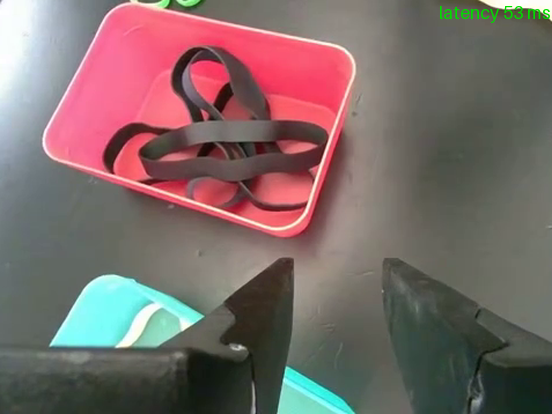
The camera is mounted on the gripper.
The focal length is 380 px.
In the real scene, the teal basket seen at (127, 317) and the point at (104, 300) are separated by 3.6cm, point to point.
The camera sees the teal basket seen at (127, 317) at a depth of 26.5cm.
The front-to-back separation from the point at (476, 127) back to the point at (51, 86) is 7.1cm.
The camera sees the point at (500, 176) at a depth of 26.8cm.
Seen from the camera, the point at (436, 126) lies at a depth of 28.5cm.
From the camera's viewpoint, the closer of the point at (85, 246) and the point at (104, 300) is the point at (104, 300).
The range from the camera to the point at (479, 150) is 27.5cm.
